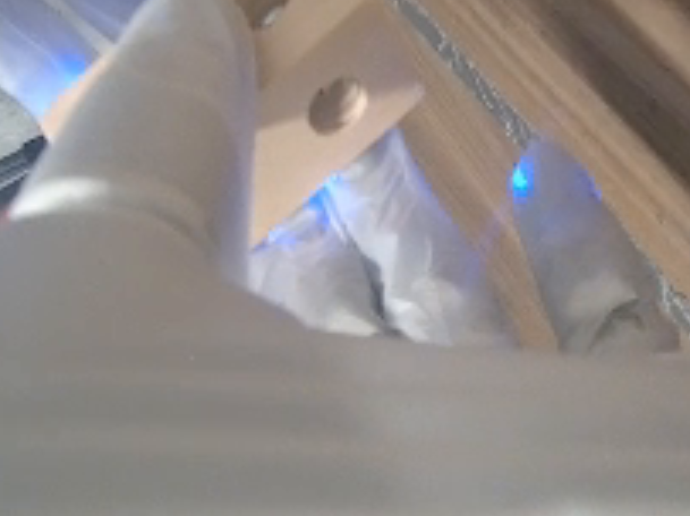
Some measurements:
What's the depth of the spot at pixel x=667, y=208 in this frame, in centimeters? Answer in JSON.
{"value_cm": 21.9}
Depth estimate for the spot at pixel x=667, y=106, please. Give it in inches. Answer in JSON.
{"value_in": 7.7}
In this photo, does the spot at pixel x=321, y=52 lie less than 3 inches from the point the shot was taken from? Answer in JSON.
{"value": false}
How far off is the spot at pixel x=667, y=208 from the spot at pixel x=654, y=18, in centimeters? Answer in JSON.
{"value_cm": 5.8}
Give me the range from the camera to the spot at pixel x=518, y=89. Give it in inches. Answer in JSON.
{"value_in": 11.3}
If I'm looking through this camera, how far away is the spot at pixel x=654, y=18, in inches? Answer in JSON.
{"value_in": 7.3}
